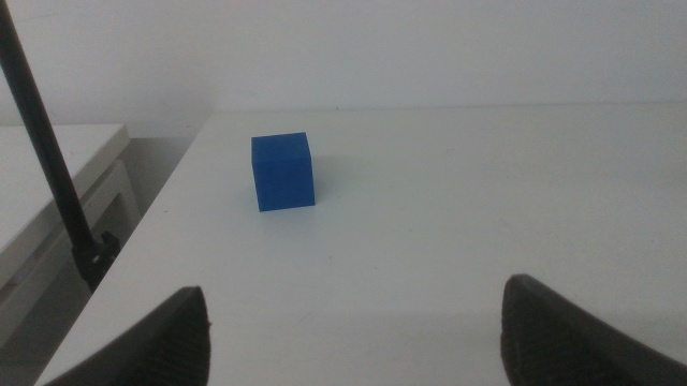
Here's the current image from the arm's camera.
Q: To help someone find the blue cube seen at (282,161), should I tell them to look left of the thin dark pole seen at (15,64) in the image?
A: No
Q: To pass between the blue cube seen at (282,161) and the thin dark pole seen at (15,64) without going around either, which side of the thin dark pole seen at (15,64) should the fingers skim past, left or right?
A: Right
